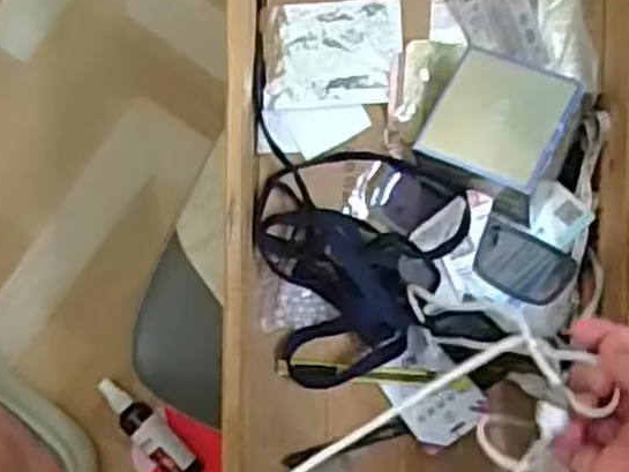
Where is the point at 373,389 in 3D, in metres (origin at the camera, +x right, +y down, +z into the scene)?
(0.042, 0.110, 0.664)

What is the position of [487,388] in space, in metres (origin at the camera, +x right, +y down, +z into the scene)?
(0.121, 0.107, 0.655)

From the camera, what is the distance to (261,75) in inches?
24.78

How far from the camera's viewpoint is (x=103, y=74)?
103.8 cm

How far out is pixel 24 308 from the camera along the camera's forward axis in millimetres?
1037

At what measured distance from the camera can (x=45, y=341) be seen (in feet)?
3.411

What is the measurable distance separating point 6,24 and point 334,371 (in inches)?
23.89

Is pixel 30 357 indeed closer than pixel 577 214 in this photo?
No

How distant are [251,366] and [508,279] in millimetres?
192

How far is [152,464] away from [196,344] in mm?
396

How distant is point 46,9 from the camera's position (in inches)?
40.42

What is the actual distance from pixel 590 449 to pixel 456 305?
14.0 cm

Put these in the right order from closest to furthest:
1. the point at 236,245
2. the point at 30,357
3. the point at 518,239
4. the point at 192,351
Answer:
1. the point at 236,245
2. the point at 518,239
3. the point at 192,351
4. the point at 30,357

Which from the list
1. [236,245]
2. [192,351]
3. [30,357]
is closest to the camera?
[236,245]

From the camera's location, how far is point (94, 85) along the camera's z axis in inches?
40.95

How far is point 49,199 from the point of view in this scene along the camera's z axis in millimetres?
1048

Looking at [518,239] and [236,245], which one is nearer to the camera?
[236,245]

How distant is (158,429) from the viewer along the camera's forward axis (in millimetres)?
984

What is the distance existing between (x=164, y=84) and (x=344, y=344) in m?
0.490

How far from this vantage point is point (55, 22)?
3.381ft

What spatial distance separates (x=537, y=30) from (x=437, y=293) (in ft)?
0.593

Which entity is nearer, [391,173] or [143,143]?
[391,173]

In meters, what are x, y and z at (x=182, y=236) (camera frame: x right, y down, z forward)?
(-0.100, 0.000, 0.700)
